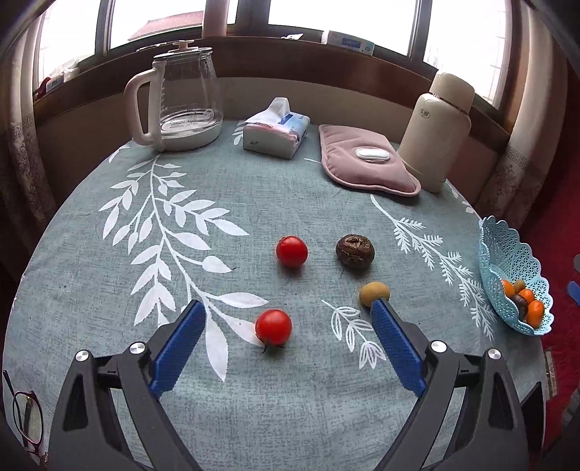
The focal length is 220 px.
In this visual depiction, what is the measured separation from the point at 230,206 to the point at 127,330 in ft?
0.579

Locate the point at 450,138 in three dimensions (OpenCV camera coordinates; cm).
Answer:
(29.8, -18.4, 29.8)

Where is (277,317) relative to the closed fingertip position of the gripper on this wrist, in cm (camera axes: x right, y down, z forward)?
(-0.8, 2.2, 2.4)

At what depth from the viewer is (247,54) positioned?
0.398m

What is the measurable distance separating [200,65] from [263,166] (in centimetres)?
22.3

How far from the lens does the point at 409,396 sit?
0.131 meters

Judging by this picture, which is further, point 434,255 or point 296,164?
point 296,164

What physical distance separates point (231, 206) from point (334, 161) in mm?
177

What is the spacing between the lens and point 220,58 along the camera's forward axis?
397 mm

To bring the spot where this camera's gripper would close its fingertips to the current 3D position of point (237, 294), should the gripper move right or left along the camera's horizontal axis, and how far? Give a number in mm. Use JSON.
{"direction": "left", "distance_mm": 43}

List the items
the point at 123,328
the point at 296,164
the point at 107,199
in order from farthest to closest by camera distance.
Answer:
the point at 296,164, the point at 107,199, the point at 123,328

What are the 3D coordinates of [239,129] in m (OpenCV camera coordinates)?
(-0.102, -0.232, 0.424)

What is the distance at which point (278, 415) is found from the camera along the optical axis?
4.70 inches

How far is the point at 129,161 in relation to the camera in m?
0.300

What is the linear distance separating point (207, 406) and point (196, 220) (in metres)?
0.187

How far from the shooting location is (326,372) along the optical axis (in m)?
0.148

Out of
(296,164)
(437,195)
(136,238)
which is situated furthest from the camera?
(437,195)

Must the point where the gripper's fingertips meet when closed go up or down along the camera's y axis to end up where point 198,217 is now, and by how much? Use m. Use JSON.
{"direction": "up", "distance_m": 0.059}

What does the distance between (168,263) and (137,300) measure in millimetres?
48

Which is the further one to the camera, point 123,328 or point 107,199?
point 107,199

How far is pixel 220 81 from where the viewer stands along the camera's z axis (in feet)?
1.443

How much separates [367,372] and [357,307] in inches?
2.43

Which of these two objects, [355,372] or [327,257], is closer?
[355,372]

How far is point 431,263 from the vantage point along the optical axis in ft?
0.780

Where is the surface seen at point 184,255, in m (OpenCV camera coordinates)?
(-0.101, 0.016, 0.203)

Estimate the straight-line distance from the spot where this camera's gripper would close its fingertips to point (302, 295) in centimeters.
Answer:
6.7

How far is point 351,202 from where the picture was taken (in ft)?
0.957
